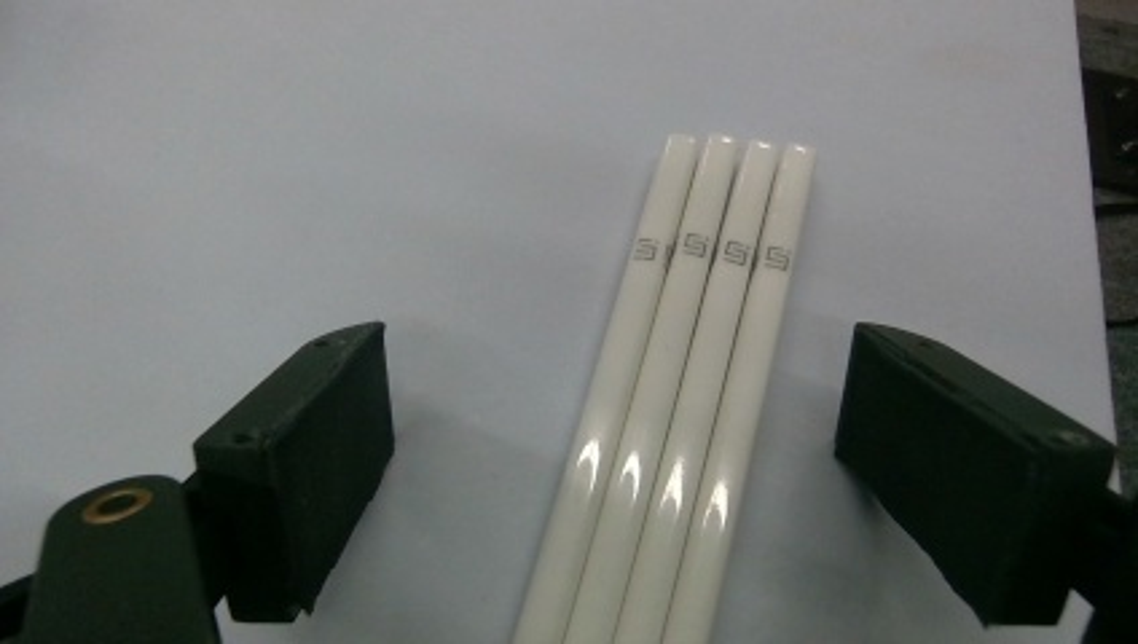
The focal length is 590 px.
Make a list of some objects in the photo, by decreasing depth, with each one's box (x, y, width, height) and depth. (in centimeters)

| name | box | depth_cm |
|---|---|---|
| white chopstick | [564, 137, 174, 507] | 9.6 |
| white chopstick | [615, 142, 163, 502] | 9.1 |
| white chopstick | [513, 134, 185, 510] | 9.0 |
| white chopstick | [663, 145, 153, 499] | 8.8 |

